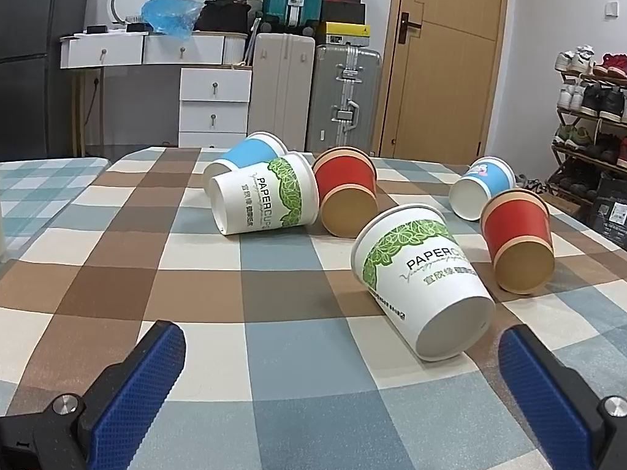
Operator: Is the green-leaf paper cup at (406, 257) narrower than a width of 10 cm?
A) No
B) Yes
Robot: B) Yes
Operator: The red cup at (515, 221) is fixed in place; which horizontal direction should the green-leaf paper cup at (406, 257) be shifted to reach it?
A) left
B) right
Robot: B) right
